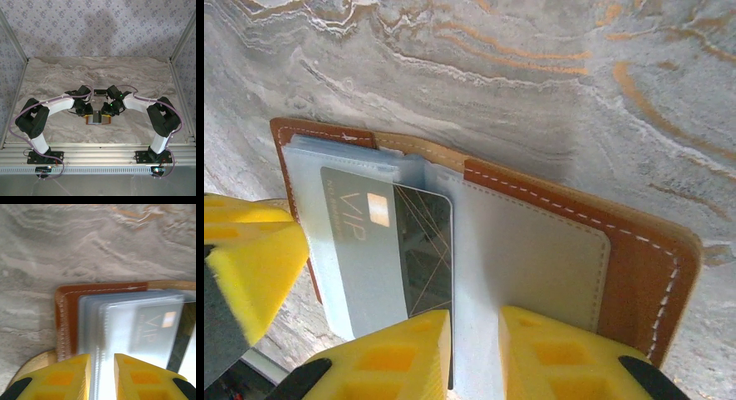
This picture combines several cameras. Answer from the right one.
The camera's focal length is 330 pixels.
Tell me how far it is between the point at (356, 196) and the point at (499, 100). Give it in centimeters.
approx 6 cm
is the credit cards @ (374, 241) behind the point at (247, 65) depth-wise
No.
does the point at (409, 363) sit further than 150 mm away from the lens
No.
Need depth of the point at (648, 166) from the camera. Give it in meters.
The depth is 0.08 m.
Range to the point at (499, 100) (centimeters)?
About 9 cm from the camera.
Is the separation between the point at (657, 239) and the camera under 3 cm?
No.
